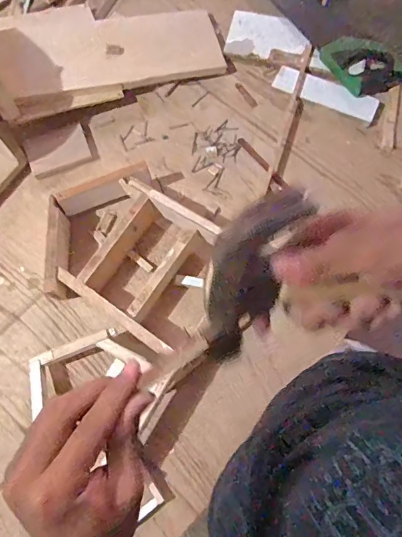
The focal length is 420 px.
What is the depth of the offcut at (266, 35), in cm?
84.5
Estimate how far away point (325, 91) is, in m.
0.799
